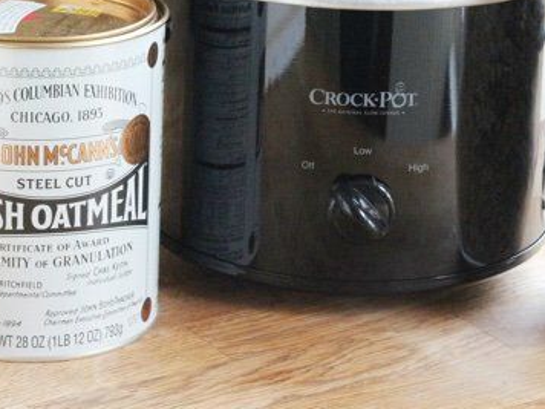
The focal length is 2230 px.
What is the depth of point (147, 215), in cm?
112.5
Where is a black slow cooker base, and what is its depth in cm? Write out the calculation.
Pixel: (349, 285)
Edge pixels: (163, 245), (533, 255)
Size in the image = sqrt((533 - 163)^2 + (255 - 245)^2) = 370 px
Real size ≈ 19.6 cm
Depth = focal length * real size / size in the image = 2230 * 19.6 / 370 = 118.1 cm
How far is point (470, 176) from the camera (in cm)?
117.6
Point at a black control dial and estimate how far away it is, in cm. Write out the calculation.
Pixel: (360, 207)
Edge pixels: (336, 181), (385, 235)
Size in the image = sqrt((385 - 336)^2 + (235 - 181)^2) = 73 px
Real size ≈ 3.8 cm
Depth = focal length * real size / size in the image = 2230 * 3.8 / 73 = 116.1 cm
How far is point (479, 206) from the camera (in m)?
1.186
